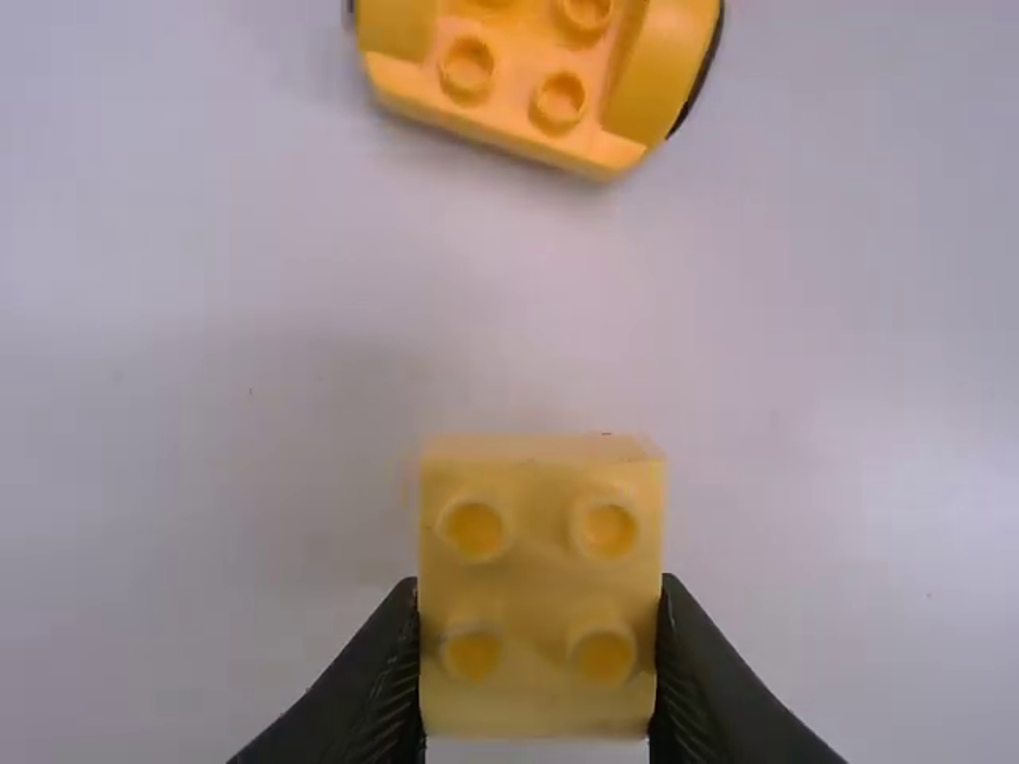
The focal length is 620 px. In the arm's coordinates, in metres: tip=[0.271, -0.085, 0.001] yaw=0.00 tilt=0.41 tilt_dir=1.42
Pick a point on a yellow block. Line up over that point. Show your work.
Yellow block: at (540, 549)
Spot straight below the gripper: (526, 613)
Error right in the picture ≈ 0.001 m
Error up in the picture ≈ 0.015 m
Picture right, in the arm's axes = (cos(yaw), sin(yaw)) = (cos(0.00), sin(0.00)) = (1.000, 0.000)
Picture up, in the arm's axes = (-sin(yaw), cos(yaw)) = (0.000, 1.000)
Move = error right * picture right + error up * picture up = 0.001 * (1.000, 0.000) + 0.015 * (0.000, 1.000) = (0.001, 0.015) m
New position = tip + move = (0.271, -0.085) + (0.001, 0.015) = (0.272, -0.070) m
Distance to move = sqrt(0.001^2 + 0.015^2) = 0.015 m
Lined up to begin with (within 0.02 m)? 0.015 < 0.02, so yes
